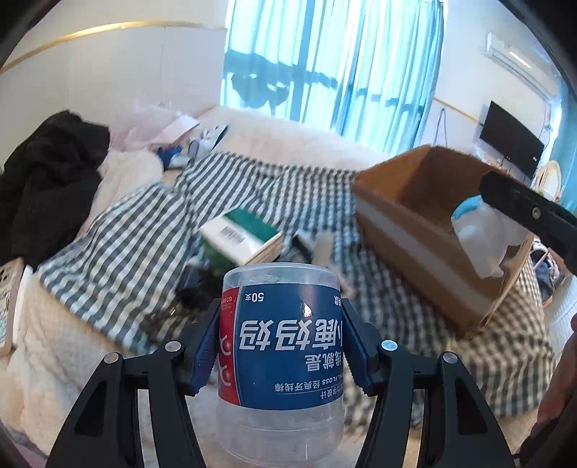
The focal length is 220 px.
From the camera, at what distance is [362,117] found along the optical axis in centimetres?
192.4

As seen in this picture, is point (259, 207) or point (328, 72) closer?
point (259, 207)

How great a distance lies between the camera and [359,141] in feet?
6.89

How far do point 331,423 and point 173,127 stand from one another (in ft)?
2.43

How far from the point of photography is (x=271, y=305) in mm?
84

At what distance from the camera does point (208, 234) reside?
279 mm

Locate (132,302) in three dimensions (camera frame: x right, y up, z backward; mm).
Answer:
(-177, -68, -220)

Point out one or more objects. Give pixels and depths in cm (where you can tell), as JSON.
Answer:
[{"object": "figurine", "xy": [483, 234]}, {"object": "checked cloth", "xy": [126, 252], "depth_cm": 25.7}, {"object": "clear floss-pick jar", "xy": [281, 360]}]

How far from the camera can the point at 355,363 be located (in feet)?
0.25

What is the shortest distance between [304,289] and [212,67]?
3.506 feet

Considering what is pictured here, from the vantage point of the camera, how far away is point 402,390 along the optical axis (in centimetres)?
5.1

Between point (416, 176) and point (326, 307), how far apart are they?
0.41 m

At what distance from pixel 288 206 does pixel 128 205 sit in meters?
0.31

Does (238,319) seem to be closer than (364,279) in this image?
Yes

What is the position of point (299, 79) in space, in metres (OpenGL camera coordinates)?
(0.142, 1.186, -1.239)

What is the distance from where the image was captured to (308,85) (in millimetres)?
1378

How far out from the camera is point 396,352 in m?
0.07

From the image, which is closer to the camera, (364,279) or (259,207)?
(364,279)
